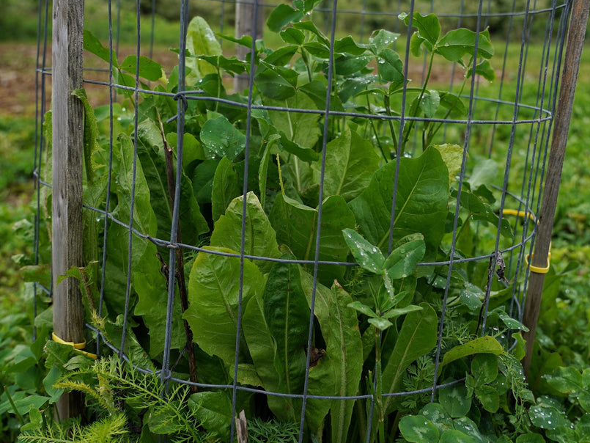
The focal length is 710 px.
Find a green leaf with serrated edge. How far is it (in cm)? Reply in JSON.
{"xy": [220, 300], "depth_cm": 68.1}
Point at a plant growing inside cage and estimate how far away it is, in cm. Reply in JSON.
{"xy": [304, 256], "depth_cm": 72.7}
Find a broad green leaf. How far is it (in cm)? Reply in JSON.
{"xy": [337, 355], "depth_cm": 69.5}
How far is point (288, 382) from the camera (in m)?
0.718
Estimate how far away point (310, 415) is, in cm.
71.1
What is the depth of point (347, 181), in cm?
77.6
